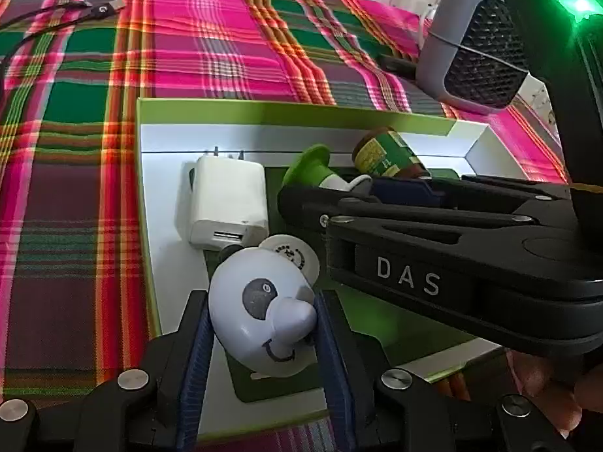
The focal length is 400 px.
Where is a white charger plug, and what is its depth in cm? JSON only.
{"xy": [229, 198], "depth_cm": 16.9}
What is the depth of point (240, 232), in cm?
16.4
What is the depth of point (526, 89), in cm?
65.7
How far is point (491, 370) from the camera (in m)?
0.166
